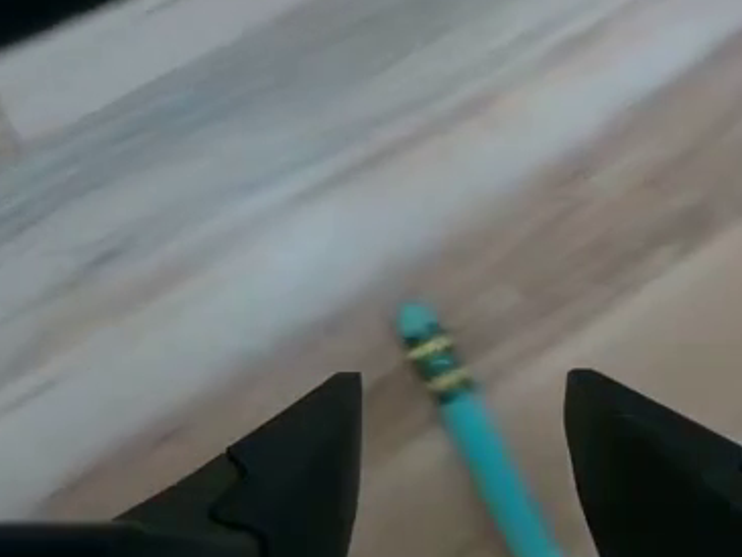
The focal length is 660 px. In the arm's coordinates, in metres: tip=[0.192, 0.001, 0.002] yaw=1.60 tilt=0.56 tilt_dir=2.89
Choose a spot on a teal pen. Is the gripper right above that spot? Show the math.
Teal pen: at (480, 464)
Where the gripper would land: (447, 404)
Offset right in the image ≈ 0.006 m
Offset up in the image ≈ -0.011 m
Image right, in the arm's axes = (cos(yaw), sin(yaw)) = (cos(1.60), sin(1.60)) = (-0.029, 1.000)
Image up, in the arm's axes = (-sin(yaw), cos(yaw)) = (-1.000, -0.029)
Move = offset right * image right + offset up * image up = 0.006 * (-0.029, 1.000) + (-0.011) * (-1.000, -0.029) = (0.011, 0.006) m
Goal = tip + move = (0.192, 0.001) + (0.011, 0.006) = (0.203, 0.007) m
Distance to move = sqrt(0.011^2 + 0.006^2) = 0.013 m
Lined up (within 0.02 m)? 0.013 < 0.02, so yes
